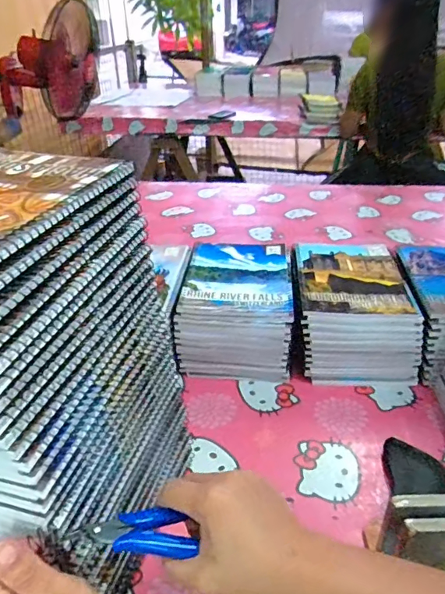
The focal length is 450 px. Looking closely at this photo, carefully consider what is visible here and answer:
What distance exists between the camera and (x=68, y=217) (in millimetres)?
287

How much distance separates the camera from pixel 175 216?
1158 millimetres

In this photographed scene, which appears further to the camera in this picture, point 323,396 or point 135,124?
point 135,124

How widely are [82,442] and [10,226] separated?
0.153m

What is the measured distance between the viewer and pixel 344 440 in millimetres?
558

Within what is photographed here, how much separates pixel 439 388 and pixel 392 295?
0.454 feet

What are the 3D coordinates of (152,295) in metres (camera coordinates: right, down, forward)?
(-0.064, -0.002, 0.414)

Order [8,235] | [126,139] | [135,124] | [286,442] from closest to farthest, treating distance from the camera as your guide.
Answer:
[8,235], [286,442], [135,124], [126,139]

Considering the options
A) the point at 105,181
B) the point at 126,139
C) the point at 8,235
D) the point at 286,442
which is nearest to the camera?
the point at 8,235

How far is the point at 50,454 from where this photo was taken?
28.5 cm

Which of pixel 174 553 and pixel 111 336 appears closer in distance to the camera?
pixel 174 553

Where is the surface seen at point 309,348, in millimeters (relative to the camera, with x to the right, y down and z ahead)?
(117, 70, 611)

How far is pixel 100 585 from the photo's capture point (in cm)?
36.7

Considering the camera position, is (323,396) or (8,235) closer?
(8,235)

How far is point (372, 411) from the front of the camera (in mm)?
596

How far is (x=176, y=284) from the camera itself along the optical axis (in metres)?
0.647

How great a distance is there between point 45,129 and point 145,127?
0.463 m

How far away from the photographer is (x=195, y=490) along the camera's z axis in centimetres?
30.7

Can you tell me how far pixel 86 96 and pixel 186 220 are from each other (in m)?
1.000

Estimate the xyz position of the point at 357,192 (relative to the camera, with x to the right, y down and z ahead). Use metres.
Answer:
(0.390, -0.303, 1.309)

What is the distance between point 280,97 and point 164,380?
8.018 feet

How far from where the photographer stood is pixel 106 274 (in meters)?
0.332

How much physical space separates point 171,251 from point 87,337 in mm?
430
